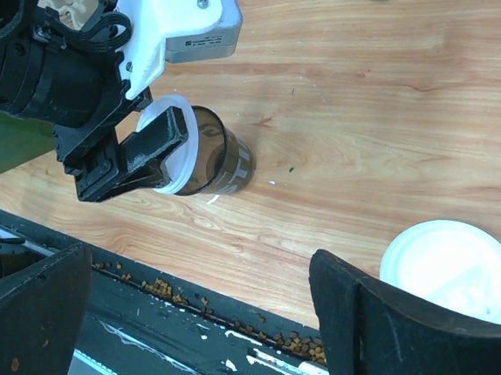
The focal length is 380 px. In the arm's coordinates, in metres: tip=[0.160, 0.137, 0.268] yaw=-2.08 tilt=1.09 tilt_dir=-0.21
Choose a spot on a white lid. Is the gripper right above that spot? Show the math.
White lid: pixel (448, 263)
Where the gripper would land: (340, 254)
Error right in the picture ~ 0.090 m
Error up in the picture ~ -0.008 m
Picture right, in the arm's axes = (cos(yaw), sin(yaw)) = (cos(-2.08), sin(-2.08)) = (-0.487, -0.873)
Picture up, in the arm's axes = (-sin(yaw), cos(yaw)) = (0.873, -0.487)
Move = error right * picture right + error up * picture up = 0.090 * (-0.487, -0.873) + (-0.008) * (0.873, -0.487) = (-0.051, -0.075) m
Target = tip + move = (0.160, 0.137) + (-0.051, -0.075) = (0.109, 0.062) m
Length of the move = sqrt((-0.051)**2 + (-0.075)**2) = 0.091 m
Lined up (within 0.02 m)? 0.091 >= 0.02, so no
